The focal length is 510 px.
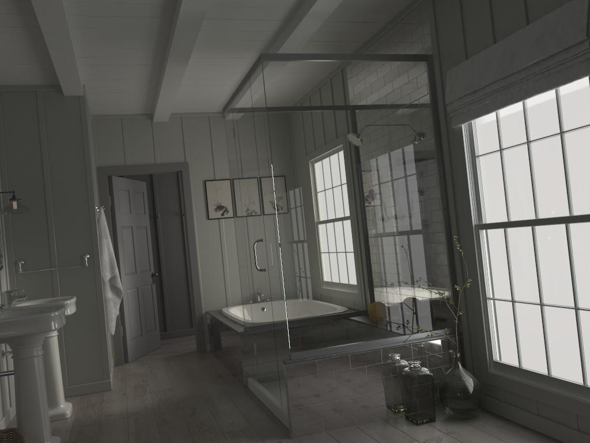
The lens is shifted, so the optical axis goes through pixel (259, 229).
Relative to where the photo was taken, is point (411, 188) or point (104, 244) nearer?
point (411, 188)

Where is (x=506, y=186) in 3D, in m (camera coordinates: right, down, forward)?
(1.44, -0.25, 2.97)

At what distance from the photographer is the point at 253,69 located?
11.0ft

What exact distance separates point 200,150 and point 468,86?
351cm

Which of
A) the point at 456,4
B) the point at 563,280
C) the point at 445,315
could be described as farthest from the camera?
the point at 445,315

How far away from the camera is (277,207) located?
10.3 ft

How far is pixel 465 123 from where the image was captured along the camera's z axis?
3154 millimetres

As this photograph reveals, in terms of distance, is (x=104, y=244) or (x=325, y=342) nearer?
(x=325, y=342)

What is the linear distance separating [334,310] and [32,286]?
2768 millimetres

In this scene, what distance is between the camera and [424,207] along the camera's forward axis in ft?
11.2

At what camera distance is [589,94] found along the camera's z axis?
7.90ft

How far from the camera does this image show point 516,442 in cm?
271

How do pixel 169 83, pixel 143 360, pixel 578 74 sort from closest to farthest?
pixel 578 74, pixel 169 83, pixel 143 360

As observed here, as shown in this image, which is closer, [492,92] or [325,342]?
[492,92]

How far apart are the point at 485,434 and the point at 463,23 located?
7.98 ft

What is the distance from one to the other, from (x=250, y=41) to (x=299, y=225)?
1.72 m

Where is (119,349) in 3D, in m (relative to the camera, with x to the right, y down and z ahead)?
(-1.54, 1.31, 5.59)

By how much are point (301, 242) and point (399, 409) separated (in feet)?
4.08

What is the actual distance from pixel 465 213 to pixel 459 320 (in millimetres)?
736

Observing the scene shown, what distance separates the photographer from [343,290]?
3.24m

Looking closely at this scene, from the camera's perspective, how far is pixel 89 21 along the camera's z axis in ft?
11.2

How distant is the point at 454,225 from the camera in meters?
3.36

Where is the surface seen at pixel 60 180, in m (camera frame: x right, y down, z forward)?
(-1.78, -0.44, 4.58)
